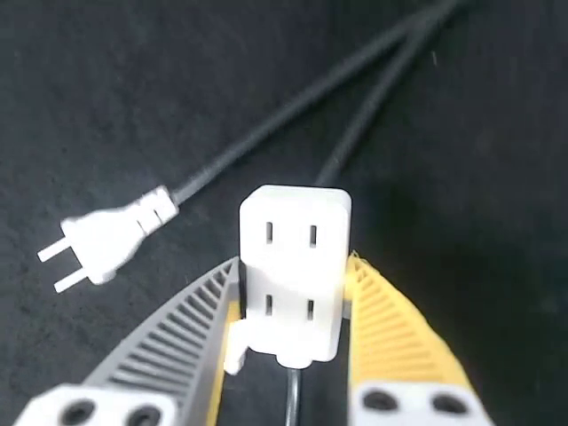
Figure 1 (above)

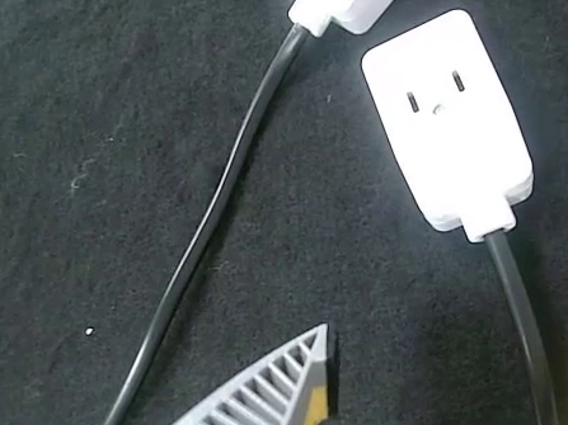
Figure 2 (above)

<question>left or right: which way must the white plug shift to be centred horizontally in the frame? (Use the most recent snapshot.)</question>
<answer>Left.</answer>
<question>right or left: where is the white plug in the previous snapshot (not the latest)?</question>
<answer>Left.</answer>
